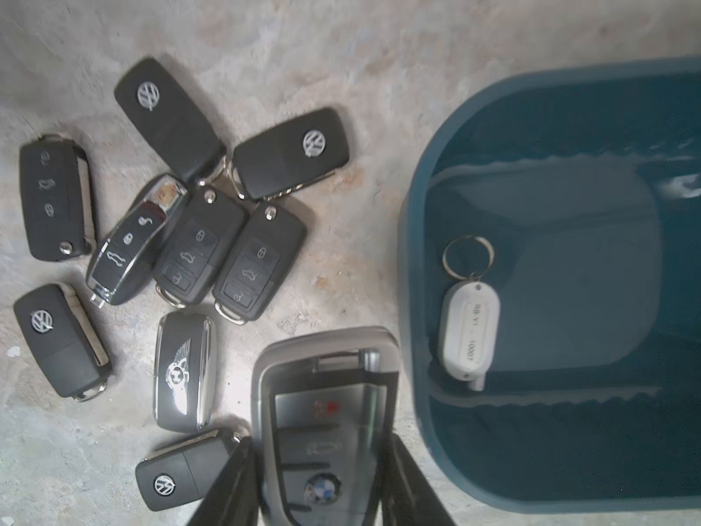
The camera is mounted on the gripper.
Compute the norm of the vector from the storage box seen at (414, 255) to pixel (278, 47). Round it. 6 inches
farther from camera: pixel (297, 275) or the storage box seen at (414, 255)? Pixel (297, 275)
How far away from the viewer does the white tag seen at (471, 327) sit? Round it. 7 inches
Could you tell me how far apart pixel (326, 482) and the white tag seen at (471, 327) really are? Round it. 5 inches
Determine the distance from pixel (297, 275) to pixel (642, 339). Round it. 9 inches
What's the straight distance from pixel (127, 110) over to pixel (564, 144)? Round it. 10 inches
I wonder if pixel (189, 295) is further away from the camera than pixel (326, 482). Yes
